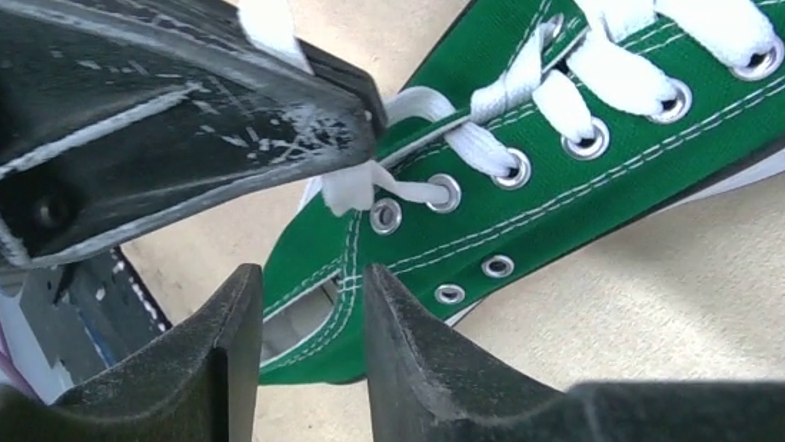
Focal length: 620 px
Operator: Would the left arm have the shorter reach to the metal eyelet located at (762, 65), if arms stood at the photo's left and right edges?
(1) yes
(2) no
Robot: (2) no
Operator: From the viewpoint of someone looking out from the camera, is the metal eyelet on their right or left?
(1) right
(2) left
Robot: (1) right
